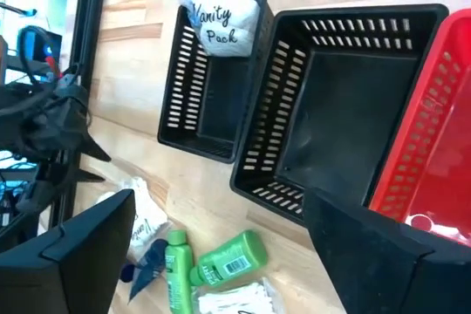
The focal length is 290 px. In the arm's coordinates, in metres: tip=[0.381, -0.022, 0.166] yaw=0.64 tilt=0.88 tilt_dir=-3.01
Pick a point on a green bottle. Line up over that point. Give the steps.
Green bottle: pixel (239, 256)
Going straight down, the gripper lands at: (366, 183)
Error right in the picture ≈ -0.106 m
Error up in the picture ≈ -0.077 m
Picture right, in the arm's axes = (cos(yaw), sin(yaw)) = (cos(0.64), sin(0.64)) = (0.802, 0.597)
Picture up, in the arm's axes = (-sin(yaw), cos(yaw)) = (-0.597, 0.802)
Move = error right × picture right + error up × picture up = -0.106 × (0.802, 0.597) + (-0.077) × (-0.597, 0.802) = (-0.039, -0.125) m
Goal = tip + move = (0.381, -0.022) + (-0.039, -0.125) = (0.342, -0.147) m
Length of the move = √((-0.039)² + (-0.125)²) = 0.131 m
Already lined up (within 0.02 m)? 0.131 ≥ 0.02, so no
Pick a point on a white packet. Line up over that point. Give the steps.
White packet: pixel (152, 223)
Going straight down, the gripper lands at: (366, 183)
Error right in the picture ≈ -0.277 m
Error up in the picture ≈ -0.073 m
Picture right, in the arm's axes = (cos(yaw), sin(yaw)) = (cos(0.64), sin(0.64)) = (0.802, 0.597)
Picture up, in the arm's axes = (-sin(yaw), cos(yaw)) = (-0.597, 0.802)
Move = error right × picture right + error up × picture up = -0.277 × (0.802, 0.597) + (-0.073) × (-0.597, 0.802) = (-0.179, -0.224) m
Goal = tip + move = (0.381, -0.022) + (-0.179, -0.224) = (0.202, -0.246) m
Length of the move = √((-0.179)² + (-0.224)²) = 0.287 m
Already lined up (within 0.02 m)? 0.287 ≥ 0.02, so no
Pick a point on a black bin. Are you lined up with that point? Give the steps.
Black bin: pixel (208, 87)
Going straight down, the gripper lands at: (366, 183)
Error right in the picture ≈ -0.169 m
Error up in the picture ≈ 0.107 m
Picture right, in the arm's axes = (cos(yaw), sin(yaw)) = (cos(0.64), sin(0.64)) = (0.802, 0.597)
Picture up, in the arm's axes = (-sin(yaw), cos(yaw)) = (-0.597, 0.802)
Move = error right × picture right + error up × picture up = -0.169 × (0.802, 0.597) + 0.107 × (-0.597, 0.802) = (-0.199, -0.015) m
Goal = tip + move = (0.381, -0.022) + (-0.199, -0.015) = (0.182, -0.037) m
Length of the move = √((-0.199)² + (-0.015)²) = 0.200 m
Lined up (within 0.02 m)? 0.200 ≥ 0.02, so no
